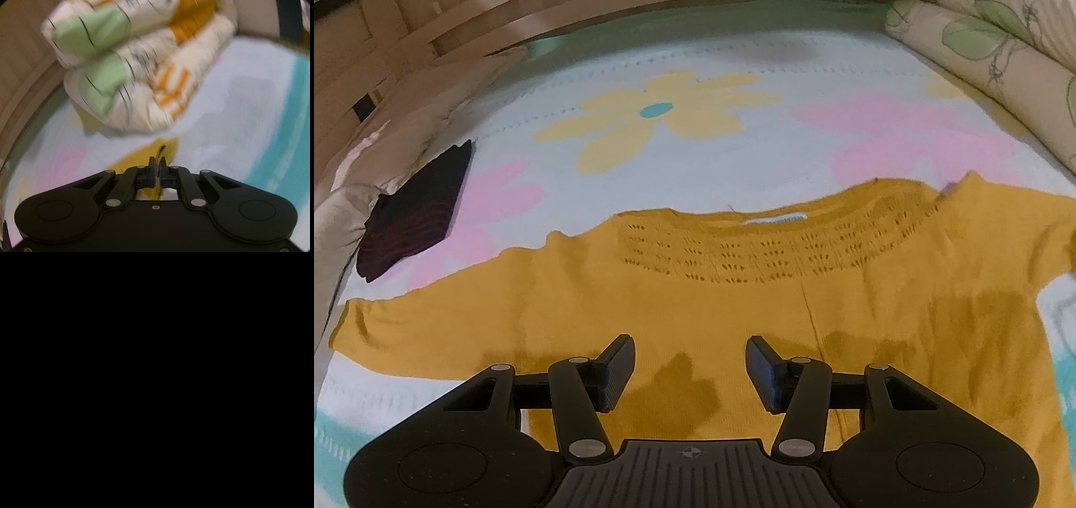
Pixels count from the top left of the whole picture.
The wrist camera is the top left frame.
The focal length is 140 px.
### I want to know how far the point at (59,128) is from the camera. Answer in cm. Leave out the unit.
37.3

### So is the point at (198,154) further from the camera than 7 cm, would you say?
Yep

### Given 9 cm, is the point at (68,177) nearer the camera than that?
Nope

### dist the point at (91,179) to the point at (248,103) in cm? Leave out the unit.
20.4

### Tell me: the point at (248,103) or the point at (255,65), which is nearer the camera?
point at (248,103)

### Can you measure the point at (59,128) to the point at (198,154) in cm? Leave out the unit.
41.4

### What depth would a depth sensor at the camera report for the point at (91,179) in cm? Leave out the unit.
7.6

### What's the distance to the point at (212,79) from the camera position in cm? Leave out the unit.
21.9

